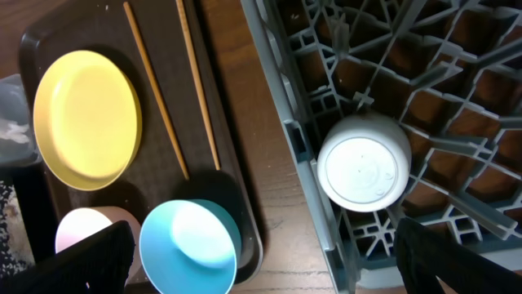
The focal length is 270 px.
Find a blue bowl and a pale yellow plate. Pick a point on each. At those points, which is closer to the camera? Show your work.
Blue bowl: pixel (189, 236), depth ≈ 32.7 cm
Pale yellow plate: pixel (87, 113), depth ≈ 36.4 cm
Depths: 32.7 < 36.4
Closer to the camera: blue bowl
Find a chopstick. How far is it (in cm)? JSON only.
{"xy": [169, 122], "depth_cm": 32.6}
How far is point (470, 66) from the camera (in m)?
0.227
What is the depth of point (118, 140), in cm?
35.3
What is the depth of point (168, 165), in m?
0.334
